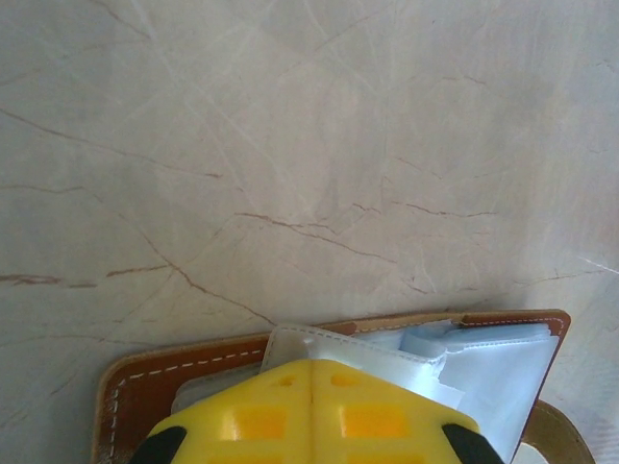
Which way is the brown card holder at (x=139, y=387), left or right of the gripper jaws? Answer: left
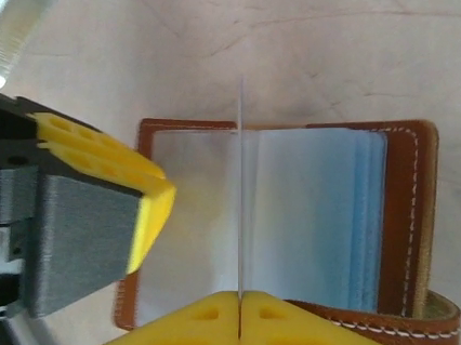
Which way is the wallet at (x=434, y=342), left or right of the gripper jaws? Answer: right
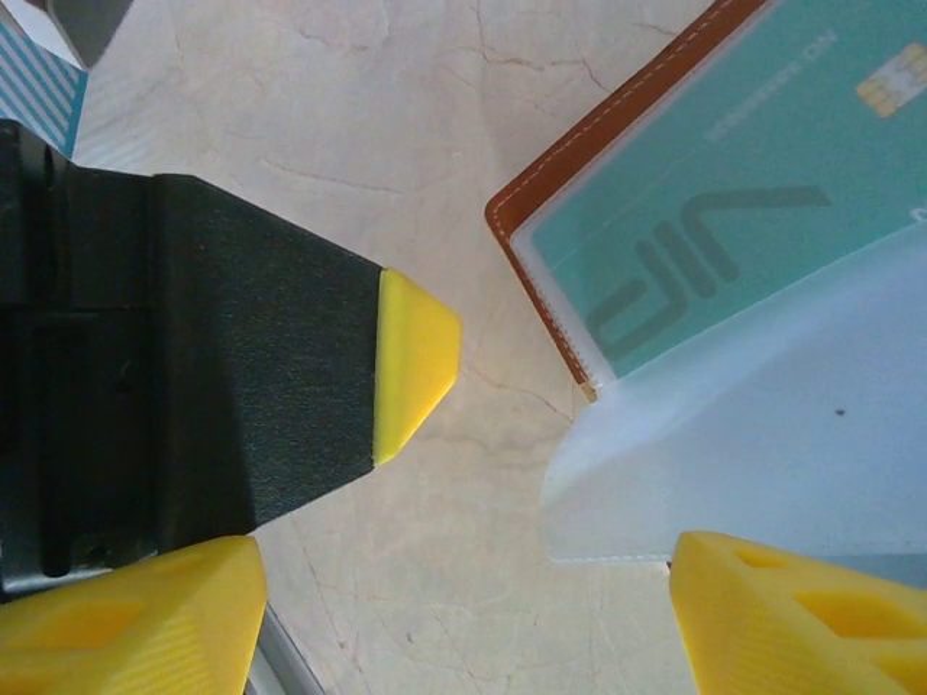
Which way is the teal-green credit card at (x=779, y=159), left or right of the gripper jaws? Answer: right
